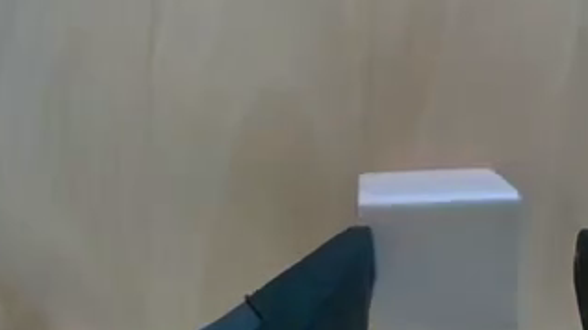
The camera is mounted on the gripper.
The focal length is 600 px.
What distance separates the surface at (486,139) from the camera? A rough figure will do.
5 in
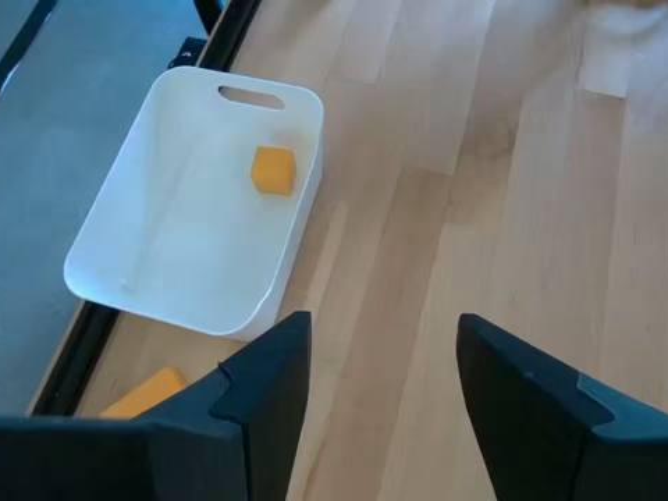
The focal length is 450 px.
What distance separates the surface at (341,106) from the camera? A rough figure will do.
18 in
